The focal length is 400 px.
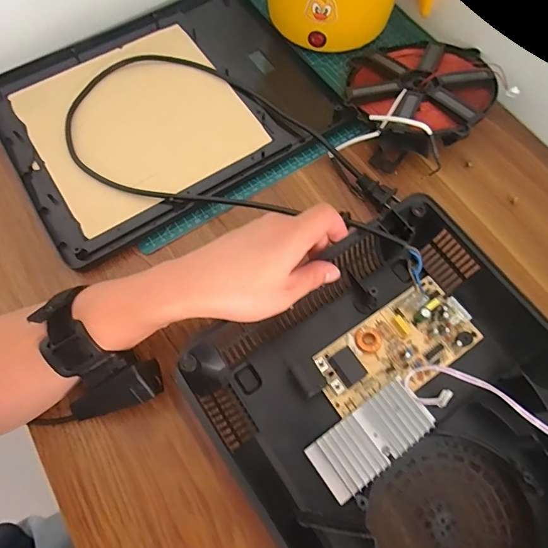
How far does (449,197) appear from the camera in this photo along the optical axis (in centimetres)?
43.5

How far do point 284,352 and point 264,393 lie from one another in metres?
0.04

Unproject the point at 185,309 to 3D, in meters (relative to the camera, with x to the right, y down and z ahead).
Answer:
(-0.063, 0.025, 0.283)

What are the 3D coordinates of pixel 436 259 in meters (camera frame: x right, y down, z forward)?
(0.156, -0.014, 0.381)

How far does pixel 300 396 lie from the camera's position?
0.35 meters

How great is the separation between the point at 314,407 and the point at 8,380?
242 millimetres

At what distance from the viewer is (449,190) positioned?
1.431ft

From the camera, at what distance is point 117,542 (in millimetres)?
310

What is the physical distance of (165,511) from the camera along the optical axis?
1.044 feet

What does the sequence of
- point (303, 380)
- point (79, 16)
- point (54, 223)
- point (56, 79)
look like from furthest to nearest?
1. point (79, 16)
2. point (56, 79)
3. point (54, 223)
4. point (303, 380)

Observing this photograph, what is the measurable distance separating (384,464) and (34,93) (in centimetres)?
54.1

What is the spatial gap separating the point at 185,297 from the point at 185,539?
19.3 centimetres

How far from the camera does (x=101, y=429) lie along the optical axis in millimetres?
340

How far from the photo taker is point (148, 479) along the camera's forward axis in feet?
1.07

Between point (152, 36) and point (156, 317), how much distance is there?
0.41m

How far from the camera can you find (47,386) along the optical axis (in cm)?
30.3

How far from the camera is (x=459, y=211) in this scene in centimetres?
43.3

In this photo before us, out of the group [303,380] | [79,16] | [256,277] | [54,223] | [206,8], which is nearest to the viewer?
[256,277]

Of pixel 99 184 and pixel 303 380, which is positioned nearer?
pixel 303 380

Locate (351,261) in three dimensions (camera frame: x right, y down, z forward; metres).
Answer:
(0.071, -0.011, 0.368)

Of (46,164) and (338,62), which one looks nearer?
(46,164)

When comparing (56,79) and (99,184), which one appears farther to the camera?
(56,79)

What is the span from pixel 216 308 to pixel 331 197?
209mm
